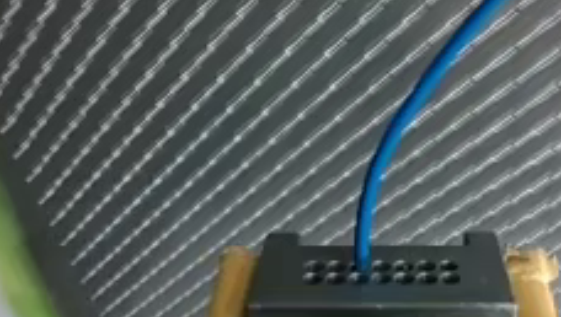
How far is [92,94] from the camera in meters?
0.428

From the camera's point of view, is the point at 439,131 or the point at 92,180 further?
the point at 92,180

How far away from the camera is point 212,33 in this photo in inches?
14.71

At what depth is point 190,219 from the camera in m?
0.478

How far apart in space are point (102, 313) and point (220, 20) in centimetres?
30.3

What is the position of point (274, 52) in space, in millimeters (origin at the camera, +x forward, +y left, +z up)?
(370, 3, 52)

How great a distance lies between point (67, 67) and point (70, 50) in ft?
0.042

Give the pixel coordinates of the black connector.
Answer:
(380, 283)

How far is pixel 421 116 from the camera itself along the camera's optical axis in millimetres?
356

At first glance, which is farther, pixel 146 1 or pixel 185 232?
pixel 185 232

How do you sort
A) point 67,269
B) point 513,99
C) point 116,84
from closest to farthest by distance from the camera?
point 513,99 → point 116,84 → point 67,269

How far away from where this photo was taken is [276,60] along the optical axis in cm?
37.3

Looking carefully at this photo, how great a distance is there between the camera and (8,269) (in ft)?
1.888

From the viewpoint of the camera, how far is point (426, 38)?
0.334 meters

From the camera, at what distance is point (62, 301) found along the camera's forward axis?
58.6 cm

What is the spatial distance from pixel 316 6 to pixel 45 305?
14.67 inches

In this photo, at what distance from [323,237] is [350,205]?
37 millimetres

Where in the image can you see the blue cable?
(429, 84)

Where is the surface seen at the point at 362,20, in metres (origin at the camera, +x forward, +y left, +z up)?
(0.338, -0.038, 0.063)
